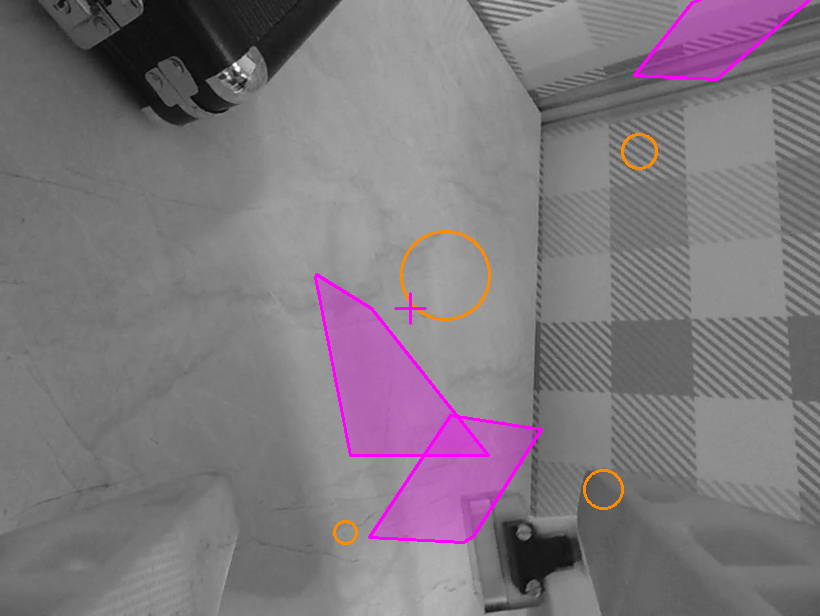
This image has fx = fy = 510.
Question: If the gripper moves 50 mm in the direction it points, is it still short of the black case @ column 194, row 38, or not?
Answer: yes

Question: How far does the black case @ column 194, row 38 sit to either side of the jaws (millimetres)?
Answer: left 69 mm

